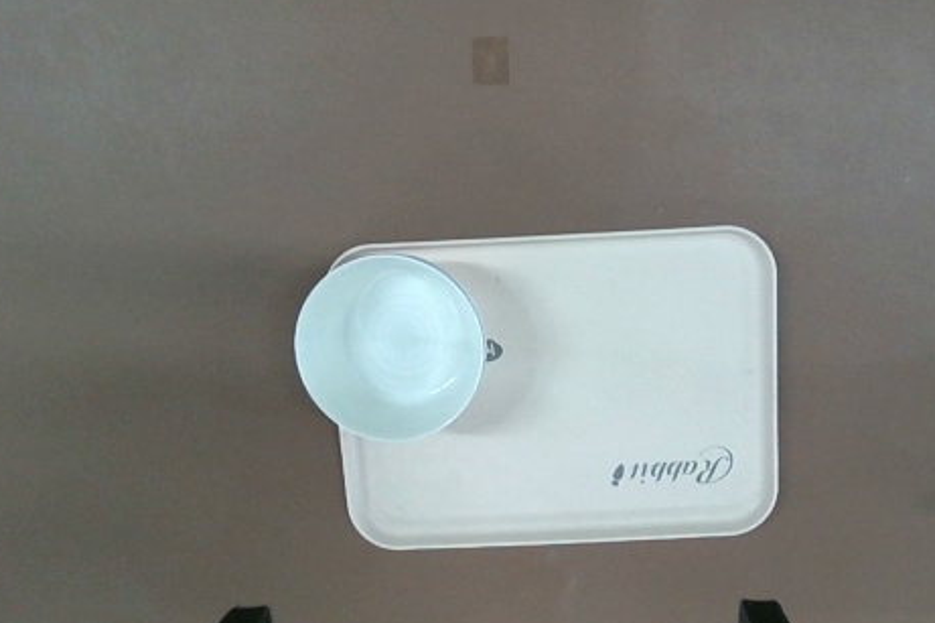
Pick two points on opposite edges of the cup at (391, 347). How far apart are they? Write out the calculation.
Actual size ≈ 12.2 cm
Endpoints: (322, 279), (459, 415)
Size in pixels = √((459 - 322)² + (415 - 279)²) = 193 px
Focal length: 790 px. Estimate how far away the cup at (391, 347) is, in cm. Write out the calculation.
Distance = focal length · actual size / size in pixels = 790 · 12.2 / 193 = 49.9 cm
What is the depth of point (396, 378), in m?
0.54
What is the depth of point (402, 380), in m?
0.54
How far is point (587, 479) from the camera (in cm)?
56.6
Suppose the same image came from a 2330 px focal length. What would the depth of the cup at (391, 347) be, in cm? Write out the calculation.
Distance = focal length · actual size / size in pixels = 2330 · 12.2 / 193 = 147.3 cm
